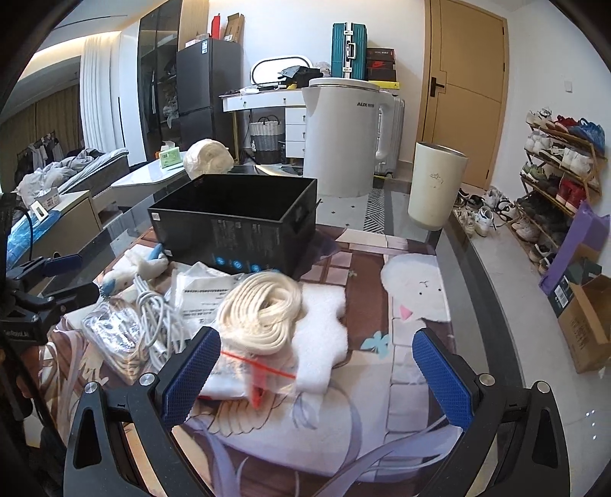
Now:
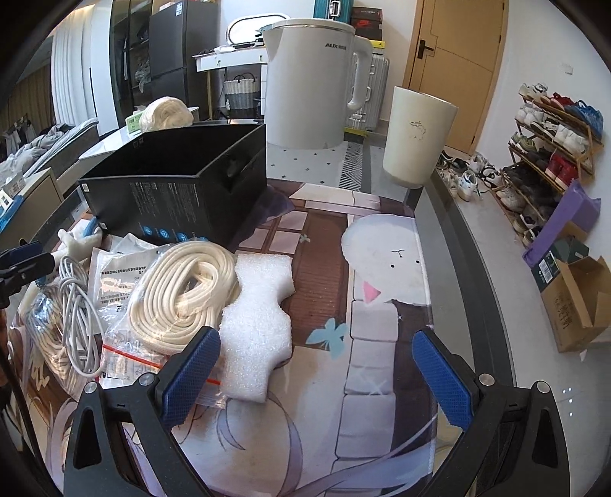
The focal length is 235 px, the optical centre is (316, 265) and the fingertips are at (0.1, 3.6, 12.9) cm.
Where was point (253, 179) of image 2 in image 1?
[310, 225]
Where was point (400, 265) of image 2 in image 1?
[426, 292]
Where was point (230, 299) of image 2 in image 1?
[298, 315]
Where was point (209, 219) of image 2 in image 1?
[284, 255]
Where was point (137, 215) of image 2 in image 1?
[210, 247]
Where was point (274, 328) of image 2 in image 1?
[335, 337]
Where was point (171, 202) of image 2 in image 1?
[252, 239]
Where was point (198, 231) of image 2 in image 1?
[272, 264]
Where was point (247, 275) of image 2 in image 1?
[312, 299]
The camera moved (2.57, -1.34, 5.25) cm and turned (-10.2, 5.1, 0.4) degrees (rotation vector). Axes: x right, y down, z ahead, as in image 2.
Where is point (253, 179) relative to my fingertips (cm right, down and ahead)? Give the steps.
In image 1: (310, 225)
Lens distortion: too large to triangulate
Estimated depth ≈ 20.4 cm
Right of the camera ≈ -5.9 cm
Down from the camera ≈ -8.0 cm
Offset = (right, down, depth) - fingertips = (-5.9, -8.0, 20.4) - (0.1, 3.6, 12.9) = (-6.0, -11.6, 7.5) cm
If I closed now, would that point be between the fingertips? no
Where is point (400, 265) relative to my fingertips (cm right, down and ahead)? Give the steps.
In image 1: (426, 292)
Lens distortion: too large to triangulate
Estimated depth ≈ 18.7 cm
Right of the camera ≈ 7.0 cm
Down from the camera ≈ 0.0 cm
Offset = (right, down, depth) - fingertips = (7.0, 0.0, 18.7) - (0.1, 3.6, 12.9) = (6.9, -3.6, 5.8) cm
If I closed now, would that point be between the fingertips? no
